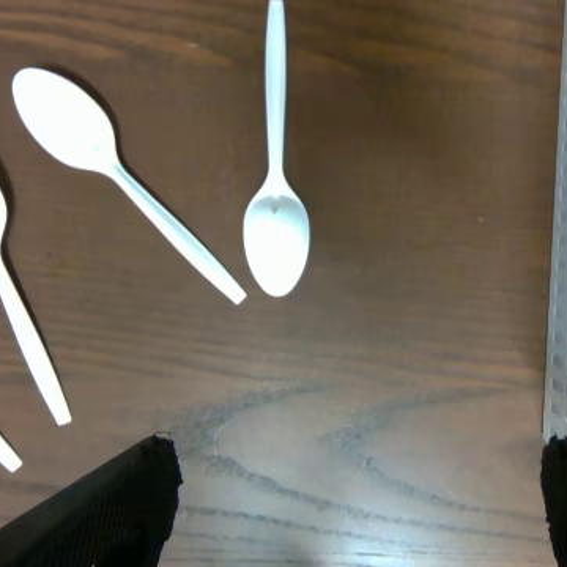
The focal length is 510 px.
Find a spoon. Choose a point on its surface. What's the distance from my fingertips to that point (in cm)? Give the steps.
Where the fingertips would meet: at (349, 466), depth ≈ 9.5 cm
Spoon: at (65, 120), depth ≈ 28.3 cm
Ahead = object depth − fingertip depth = 28.3 − 9.5 = 18.8 cm
Right of the fingertips ≈ -16.1 cm
Down from the fingertips ≈ -12.6 cm
Total distance = √(ahead² + right² + down²) = √(18.8² + (-16.1)² + (-12.6)²) = 27.8 cm
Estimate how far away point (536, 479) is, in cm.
30.4
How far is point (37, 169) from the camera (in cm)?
28.7
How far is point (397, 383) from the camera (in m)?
0.30
